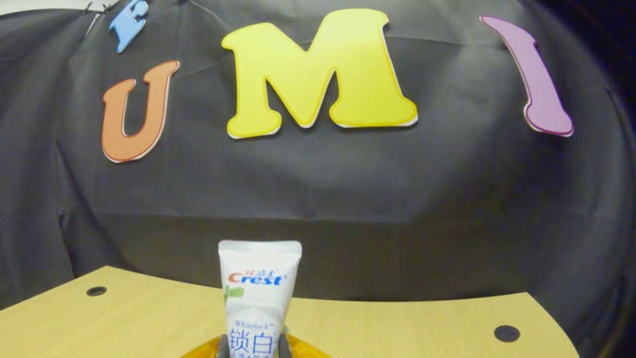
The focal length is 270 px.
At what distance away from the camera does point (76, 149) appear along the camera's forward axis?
0.594m

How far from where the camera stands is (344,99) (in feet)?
1.527

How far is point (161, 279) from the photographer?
47.0 cm

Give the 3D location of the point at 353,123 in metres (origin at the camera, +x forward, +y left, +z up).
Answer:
(0.464, -0.067, 0.115)

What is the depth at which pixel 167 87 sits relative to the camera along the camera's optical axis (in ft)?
1.714

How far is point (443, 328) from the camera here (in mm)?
334

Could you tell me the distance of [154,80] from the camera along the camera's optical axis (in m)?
0.534

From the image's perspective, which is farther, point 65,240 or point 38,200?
point 65,240

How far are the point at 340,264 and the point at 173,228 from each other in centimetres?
35.4

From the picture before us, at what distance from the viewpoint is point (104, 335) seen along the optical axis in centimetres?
23.3

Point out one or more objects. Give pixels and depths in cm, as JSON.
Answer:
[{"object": "bench", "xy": [62, 347], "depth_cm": 16.2}, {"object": "toothpaste", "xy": [256, 316], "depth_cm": 9.6}]

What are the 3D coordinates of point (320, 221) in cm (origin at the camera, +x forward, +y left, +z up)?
(45.6, -0.6, -8.4)

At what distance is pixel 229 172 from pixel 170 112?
22.8cm

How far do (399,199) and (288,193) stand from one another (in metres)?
0.198

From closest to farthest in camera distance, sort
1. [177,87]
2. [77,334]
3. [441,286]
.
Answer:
[77,334] < [441,286] < [177,87]

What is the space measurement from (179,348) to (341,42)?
2.183ft

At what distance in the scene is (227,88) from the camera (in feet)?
1.646
